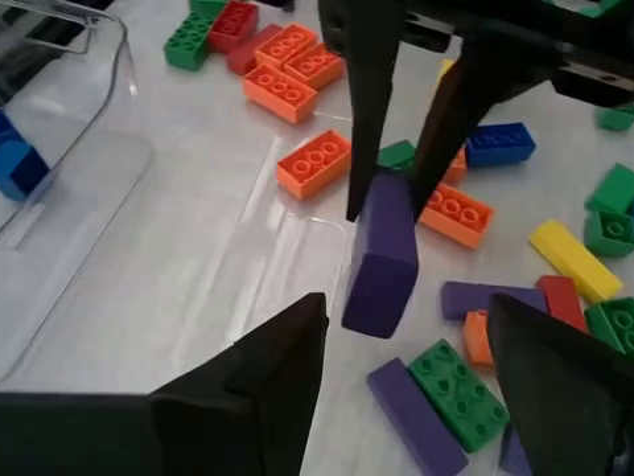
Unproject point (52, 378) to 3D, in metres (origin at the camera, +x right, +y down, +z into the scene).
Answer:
(-0.166, 0.089, 0.282)

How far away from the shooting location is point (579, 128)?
1.411ft

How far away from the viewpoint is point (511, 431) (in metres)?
0.259

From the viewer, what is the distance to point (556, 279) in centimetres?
31.3

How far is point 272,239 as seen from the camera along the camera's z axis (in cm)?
34.2

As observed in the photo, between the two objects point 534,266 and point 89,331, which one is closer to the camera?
point 89,331

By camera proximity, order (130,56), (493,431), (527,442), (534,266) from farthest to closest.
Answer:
(130,56) → (534,266) → (493,431) → (527,442)

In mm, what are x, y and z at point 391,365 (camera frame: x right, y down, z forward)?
(49, 83, 275)

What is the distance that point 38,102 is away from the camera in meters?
0.412

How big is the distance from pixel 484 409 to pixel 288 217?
7.96 inches

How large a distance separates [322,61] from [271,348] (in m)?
0.409

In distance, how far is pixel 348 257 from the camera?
0.335 m

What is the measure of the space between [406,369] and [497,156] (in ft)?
0.724

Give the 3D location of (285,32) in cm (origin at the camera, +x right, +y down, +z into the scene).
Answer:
(-3.2, -21.5, 45.2)

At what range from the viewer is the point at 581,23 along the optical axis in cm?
14.3

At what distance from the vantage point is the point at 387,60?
0.480ft

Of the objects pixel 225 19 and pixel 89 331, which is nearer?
pixel 89 331

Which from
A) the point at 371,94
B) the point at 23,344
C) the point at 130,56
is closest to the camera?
the point at 371,94

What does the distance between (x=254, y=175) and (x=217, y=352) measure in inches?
6.14

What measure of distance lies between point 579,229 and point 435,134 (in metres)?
0.280

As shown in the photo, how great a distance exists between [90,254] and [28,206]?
0.226 feet

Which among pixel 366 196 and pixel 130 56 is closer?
pixel 366 196

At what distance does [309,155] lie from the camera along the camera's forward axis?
1.187ft
